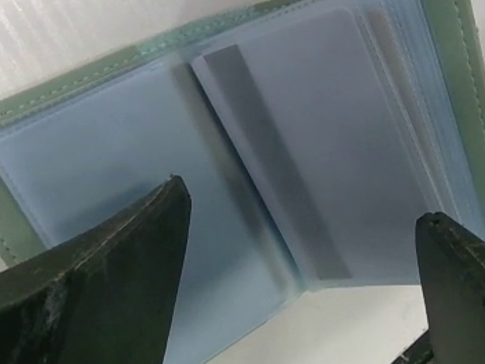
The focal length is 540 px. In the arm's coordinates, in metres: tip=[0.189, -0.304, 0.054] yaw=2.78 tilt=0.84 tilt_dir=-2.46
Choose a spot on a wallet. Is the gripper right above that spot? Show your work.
Wallet: pixel (323, 116)
Going straight down, the gripper lands at: (266, 204)
Offset right in the picture: about 0.008 m
Offset up in the picture: about 0.029 m
Picture right, in the arm's axes = (cos(yaw), sin(yaw)) = (cos(2.78), sin(2.78)) = (-0.935, 0.354)
Picture up, in the arm's axes = (-sin(yaw), cos(yaw)) = (-0.354, -0.935)
Move = offset right * picture right + offset up * picture up = 0.008 * (-0.935, 0.354) + 0.029 * (-0.354, -0.935) = (-0.018, -0.024) m
New position = tip + move = (0.189, -0.304) + (-0.018, -0.024) = (0.171, -0.328) m
Distance to move = sqrt((-0.018)^2 + (-0.024)^2) = 0.030 m
Lined up (within 0.02 m)? 0.030 >= 0.02, so no
